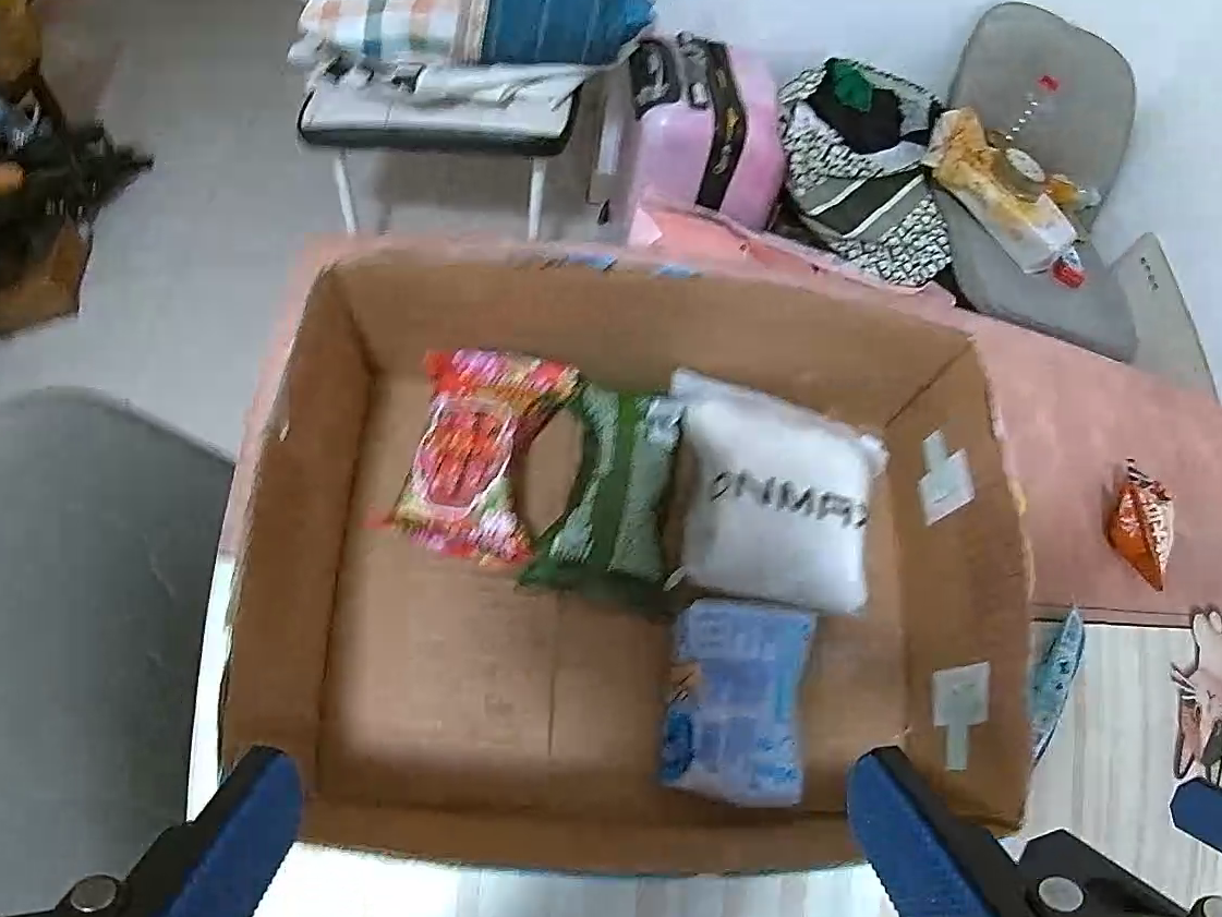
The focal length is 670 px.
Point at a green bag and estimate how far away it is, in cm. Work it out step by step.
Position in the image: (599, 549)
Edge pixels: (591, 597), (632, 394)
Apparent size = √((632 - 591)² + (597 - 394)²) = 207 px
Real size ≈ 11.0 cm
Distance = focal length × real size / apparent size = 670 × 11.0 / 207 = 35.6 cm
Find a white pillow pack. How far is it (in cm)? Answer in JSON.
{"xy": [781, 495], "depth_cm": 32.0}
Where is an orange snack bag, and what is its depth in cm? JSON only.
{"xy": [1138, 534], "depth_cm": 37.1}
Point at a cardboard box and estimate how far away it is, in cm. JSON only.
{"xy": [459, 716], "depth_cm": 33.9}
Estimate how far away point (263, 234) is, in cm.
129.9
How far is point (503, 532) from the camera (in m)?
0.337
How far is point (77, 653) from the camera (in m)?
0.310
